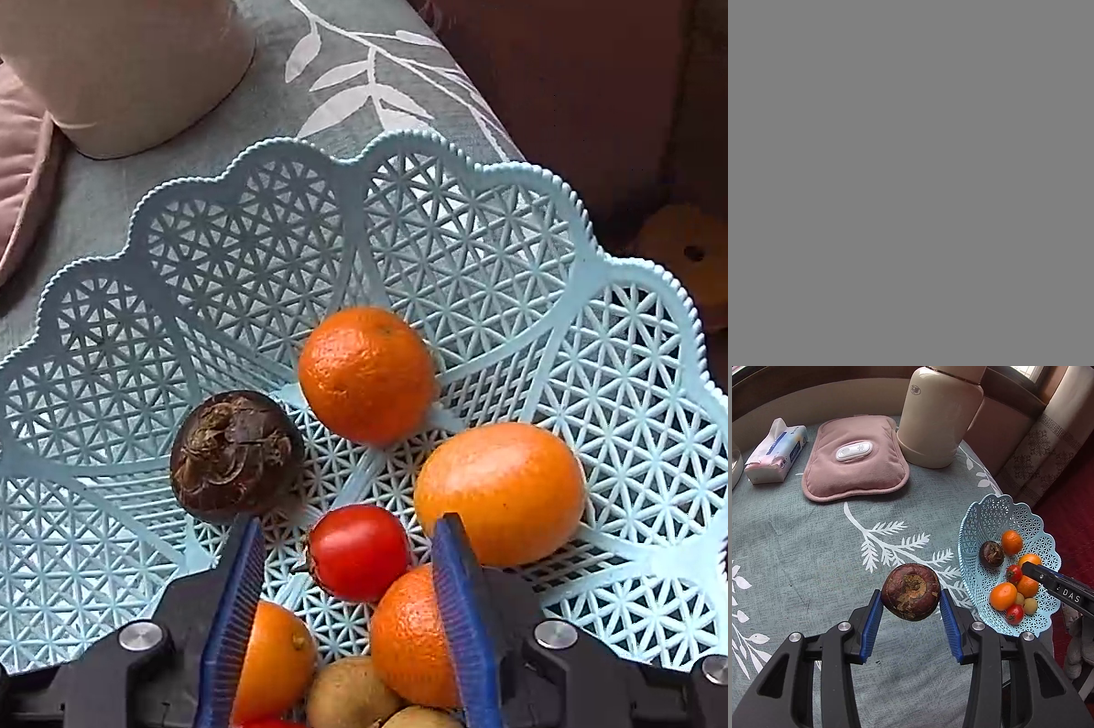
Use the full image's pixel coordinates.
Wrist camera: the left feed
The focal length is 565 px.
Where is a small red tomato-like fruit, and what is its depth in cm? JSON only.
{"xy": [360, 552], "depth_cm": 14.3}
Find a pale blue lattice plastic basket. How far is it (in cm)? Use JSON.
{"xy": [130, 377], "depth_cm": 18.6}
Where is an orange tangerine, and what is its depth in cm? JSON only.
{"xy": [410, 642], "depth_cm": 12.4}
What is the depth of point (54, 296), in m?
0.167
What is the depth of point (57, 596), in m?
0.158
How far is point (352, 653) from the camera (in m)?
0.155
